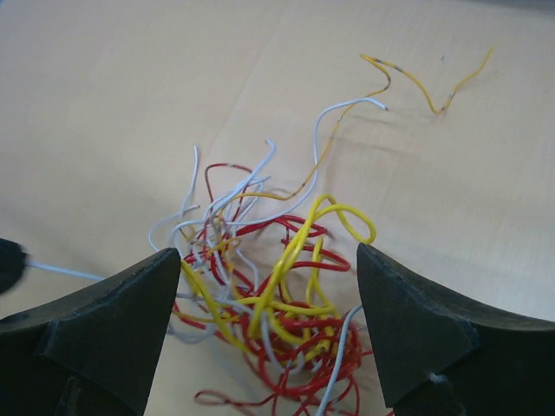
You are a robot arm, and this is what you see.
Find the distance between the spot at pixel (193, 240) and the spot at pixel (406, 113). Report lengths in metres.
I'd say 0.171 m.
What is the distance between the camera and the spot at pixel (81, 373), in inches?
Approximately 2.9 in.
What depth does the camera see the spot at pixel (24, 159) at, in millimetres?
About 370 mm.
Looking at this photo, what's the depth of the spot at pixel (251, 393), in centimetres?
20.1 cm from the camera.
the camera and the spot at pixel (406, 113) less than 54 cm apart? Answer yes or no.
Yes.
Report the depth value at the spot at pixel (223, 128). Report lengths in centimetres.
27.8 cm or so.
